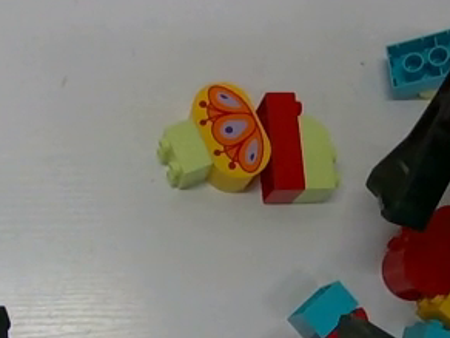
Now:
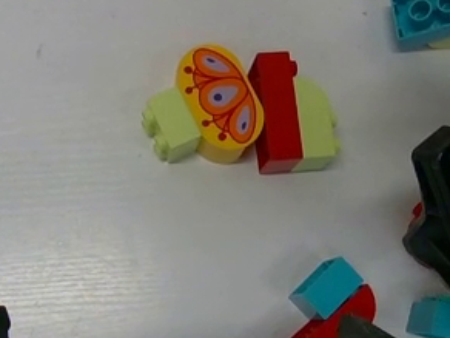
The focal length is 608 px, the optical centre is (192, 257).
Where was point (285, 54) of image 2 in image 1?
[291, 95]
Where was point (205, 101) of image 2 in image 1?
[217, 132]
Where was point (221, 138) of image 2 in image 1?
[230, 166]
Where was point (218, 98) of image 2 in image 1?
[229, 130]
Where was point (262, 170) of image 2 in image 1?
[266, 200]
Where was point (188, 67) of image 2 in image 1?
[203, 101]
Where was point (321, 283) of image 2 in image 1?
[319, 305]
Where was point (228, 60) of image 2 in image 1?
[240, 97]
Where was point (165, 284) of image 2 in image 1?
[172, 302]
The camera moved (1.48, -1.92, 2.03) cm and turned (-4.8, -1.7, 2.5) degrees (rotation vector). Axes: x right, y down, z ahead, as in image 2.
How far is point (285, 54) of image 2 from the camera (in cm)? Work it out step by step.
Same point in image 1: (291, 95)
Lens distortion: small
Without the rotation = (291, 95) rotated by (4.8, 1.7, -2.5) degrees = (304, 33)
Parallax in y = 33 - 54 = -21 px
Pixels from centre = 33 - 257 = -224 px
Depth = (focal length * move down - pixels from centre * move ahead) / parallax = (608 * (-1.92) - (-224) * 2.03) / (-21) = (-1167.36 - (-454.72)) / (-21) = -712.64 / (-21) = 33.9 cm
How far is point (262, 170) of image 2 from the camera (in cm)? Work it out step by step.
Same point in image 1: (266, 200)
Lens distortion: small
Without the rotation = (266, 200) rotated by (4.8, 1.7, -2.5) degrees = (282, 144)
Parallax in y = 144 - 170 = -26 px
Pixels from centre = 144 - 257 = -113 px
Depth = (focal length * move down - pixels from centre * move ahead) / parallax = (608 * (-1.92) - (-113) * 2.03) / (-26) = (-1167.36 - (-229.39)) / (-26) = -937.97 / (-26) = 36.1 cm
